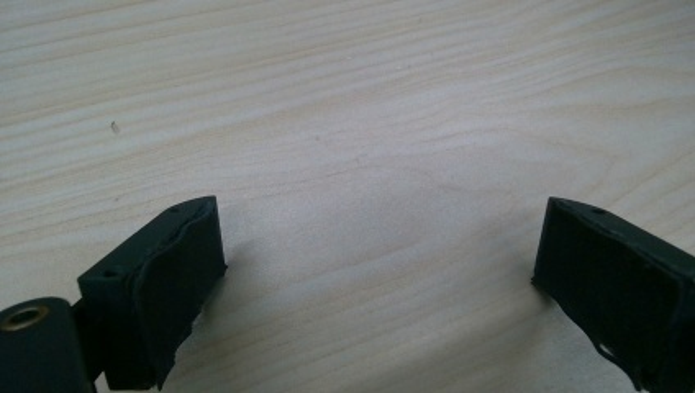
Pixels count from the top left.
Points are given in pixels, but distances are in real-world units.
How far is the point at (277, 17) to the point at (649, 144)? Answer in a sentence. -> A straight line from the point at (277, 17) to the point at (649, 144) would be 5.7 in long.
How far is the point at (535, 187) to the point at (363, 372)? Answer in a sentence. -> A straight line from the point at (535, 187) to the point at (363, 372) would be 3.0 in long.
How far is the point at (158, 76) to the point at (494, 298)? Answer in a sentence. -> A straight line from the point at (158, 76) to the point at (494, 298) would be 5.5 in long.
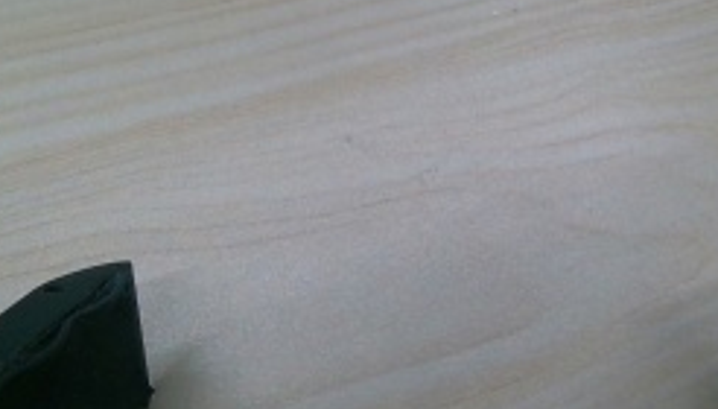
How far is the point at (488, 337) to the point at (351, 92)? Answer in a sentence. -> A straight line from the point at (488, 337) to the point at (351, 92) would be 2.2 in long.
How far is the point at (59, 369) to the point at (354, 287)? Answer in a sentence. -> A straight line from the point at (59, 369) to the point at (354, 287) would be 1.9 in long.
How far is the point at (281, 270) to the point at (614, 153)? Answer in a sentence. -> A straight line from the point at (281, 270) to the point at (614, 153) would be 2.5 in long.
